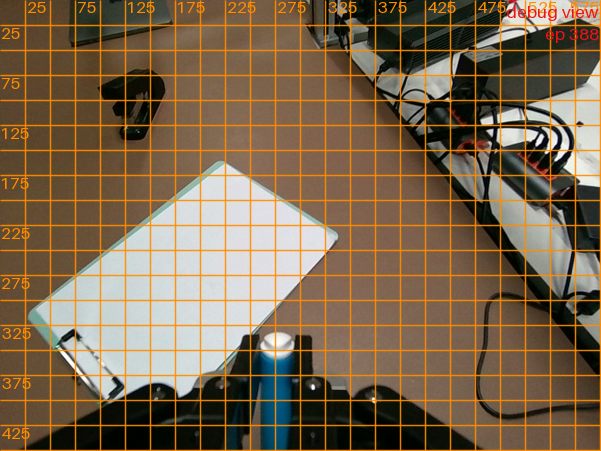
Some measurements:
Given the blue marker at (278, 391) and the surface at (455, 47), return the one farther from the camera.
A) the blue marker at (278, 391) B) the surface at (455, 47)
B)
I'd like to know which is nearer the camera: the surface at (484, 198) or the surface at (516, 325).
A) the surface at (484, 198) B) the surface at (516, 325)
B)
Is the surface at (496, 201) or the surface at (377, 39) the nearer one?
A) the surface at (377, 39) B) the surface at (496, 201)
B)
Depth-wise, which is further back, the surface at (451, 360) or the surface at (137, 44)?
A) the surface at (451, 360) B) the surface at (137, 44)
B)
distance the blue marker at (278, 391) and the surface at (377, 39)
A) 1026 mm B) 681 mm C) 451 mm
B)
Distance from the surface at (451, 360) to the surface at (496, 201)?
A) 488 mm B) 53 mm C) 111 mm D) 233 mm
D)
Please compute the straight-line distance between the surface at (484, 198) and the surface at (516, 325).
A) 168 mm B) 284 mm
A)
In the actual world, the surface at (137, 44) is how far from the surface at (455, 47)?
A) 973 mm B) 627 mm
B)
